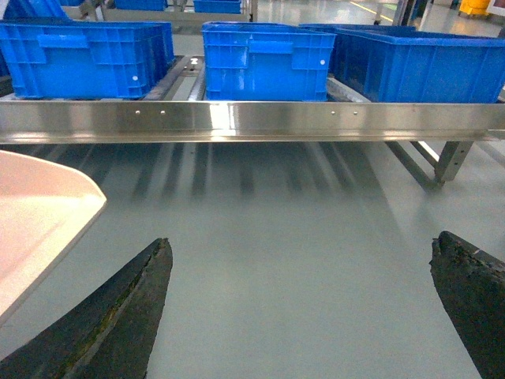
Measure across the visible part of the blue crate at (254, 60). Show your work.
Real span ≈ 30.9 cm
Edge pixels: (205, 60), (327, 62)
Apparent span = √((327 - 205)² + (62 - 60)²) = 122 px
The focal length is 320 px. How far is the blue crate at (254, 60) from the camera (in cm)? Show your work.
Depth = focal length · real span / apparent span = 320 · 30.9 / 122 = 81.0 cm
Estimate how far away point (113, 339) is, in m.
0.068
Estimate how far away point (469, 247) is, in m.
0.087
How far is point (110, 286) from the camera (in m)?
0.077
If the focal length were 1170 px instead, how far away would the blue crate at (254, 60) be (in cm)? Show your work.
Depth = focal length · real span / apparent span = 1170 · 30.9 / 122 = 296.3 cm
